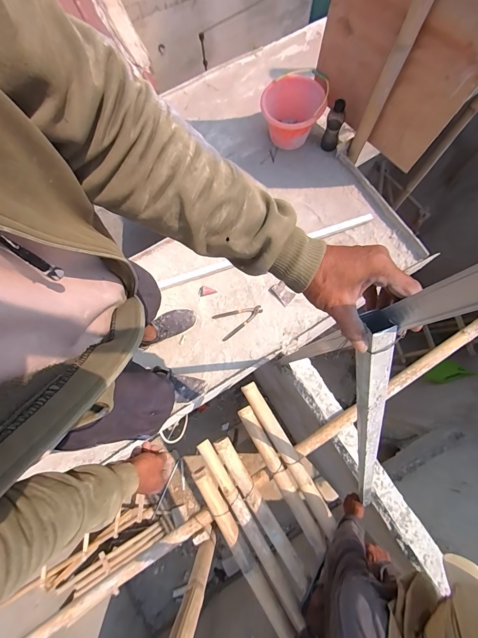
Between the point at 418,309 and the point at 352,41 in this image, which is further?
the point at 352,41

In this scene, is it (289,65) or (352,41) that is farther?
(289,65)

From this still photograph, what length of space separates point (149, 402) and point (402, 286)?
25.97 inches

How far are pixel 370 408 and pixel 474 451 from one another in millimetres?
2220

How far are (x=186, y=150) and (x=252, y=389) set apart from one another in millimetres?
1052

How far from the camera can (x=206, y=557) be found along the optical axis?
106.1 cm

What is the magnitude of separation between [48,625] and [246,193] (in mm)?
1634

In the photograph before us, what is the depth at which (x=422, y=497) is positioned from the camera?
1925mm

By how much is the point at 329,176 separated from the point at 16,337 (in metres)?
1.682

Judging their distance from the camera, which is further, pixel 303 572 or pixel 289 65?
pixel 289 65

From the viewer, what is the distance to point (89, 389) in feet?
0.757

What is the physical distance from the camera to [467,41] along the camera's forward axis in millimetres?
939

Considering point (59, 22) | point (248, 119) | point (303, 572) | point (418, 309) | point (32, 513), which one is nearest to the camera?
point (59, 22)

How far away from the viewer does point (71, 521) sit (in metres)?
0.379

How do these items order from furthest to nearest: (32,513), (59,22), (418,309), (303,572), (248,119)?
(248,119)
(303,572)
(32,513)
(418,309)
(59,22)

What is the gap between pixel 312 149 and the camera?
1566 mm

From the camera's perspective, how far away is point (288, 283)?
34.9cm

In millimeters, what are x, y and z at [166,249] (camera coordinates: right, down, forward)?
(-342, -330, 1436)

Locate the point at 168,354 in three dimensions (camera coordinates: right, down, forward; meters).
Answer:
(-0.310, 0.156, 1.340)

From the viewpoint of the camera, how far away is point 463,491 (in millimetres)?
1782

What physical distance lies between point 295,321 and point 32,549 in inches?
46.27

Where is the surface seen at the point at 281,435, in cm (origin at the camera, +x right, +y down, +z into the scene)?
(16.7, 45.6, 118.9)

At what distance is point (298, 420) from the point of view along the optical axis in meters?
2.036
